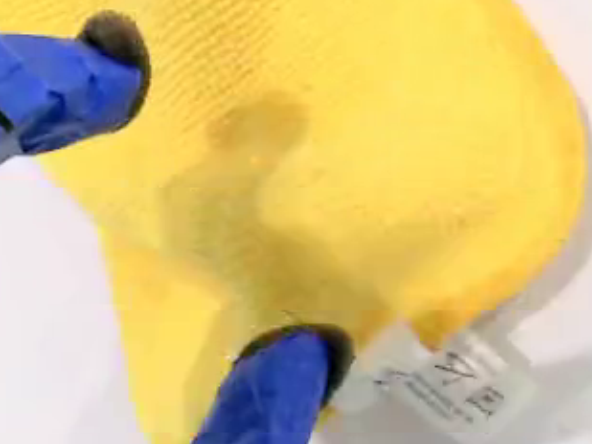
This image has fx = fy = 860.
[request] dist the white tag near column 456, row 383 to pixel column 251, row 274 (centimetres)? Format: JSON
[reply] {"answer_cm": 5.5}
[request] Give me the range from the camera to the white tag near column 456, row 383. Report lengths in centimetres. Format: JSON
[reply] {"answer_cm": 20.2}
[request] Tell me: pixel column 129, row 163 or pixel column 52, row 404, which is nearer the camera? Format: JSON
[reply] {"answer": "pixel column 129, row 163"}
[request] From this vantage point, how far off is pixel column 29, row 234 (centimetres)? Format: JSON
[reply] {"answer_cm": 25.3}
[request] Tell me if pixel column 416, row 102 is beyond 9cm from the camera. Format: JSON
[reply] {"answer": true}
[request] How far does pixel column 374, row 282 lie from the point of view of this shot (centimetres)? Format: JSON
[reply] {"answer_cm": 19.6}
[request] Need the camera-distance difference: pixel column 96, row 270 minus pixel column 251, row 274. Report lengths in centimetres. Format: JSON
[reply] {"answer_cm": 3.8}
